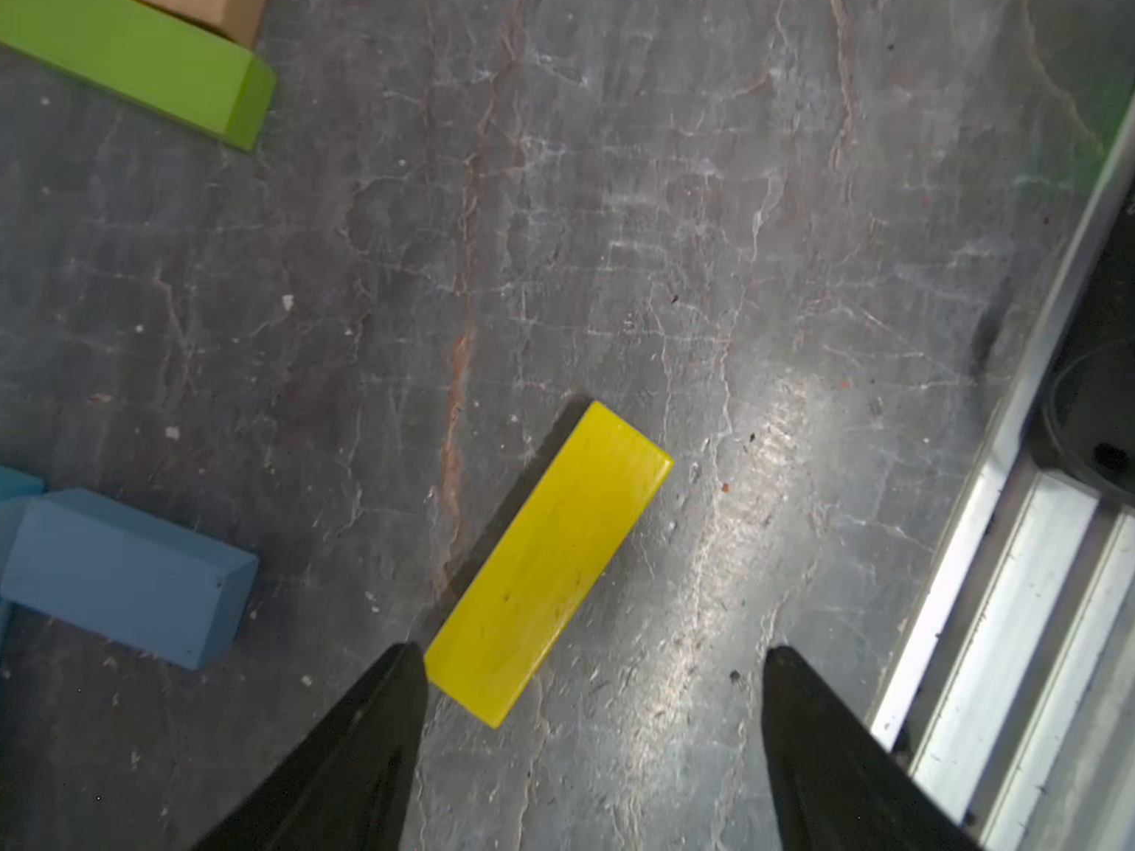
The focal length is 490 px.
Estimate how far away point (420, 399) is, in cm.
15.4
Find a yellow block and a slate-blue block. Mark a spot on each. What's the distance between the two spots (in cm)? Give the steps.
Yellow block: pixel (549, 564), depth ≈ 14.0 cm
Slate-blue block: pixel (127, 574), depth ≈ 13.9 cm
Difference in the image plane ≈ 11.9 cm
Depth difference = 14.0 - 13.9 = 0.1 cm
Distance = √(difference in the image plane² + depth difference²) = √(11.9² + 0.1²) = 11.9 cm
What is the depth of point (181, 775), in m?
0.154
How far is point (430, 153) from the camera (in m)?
0.153
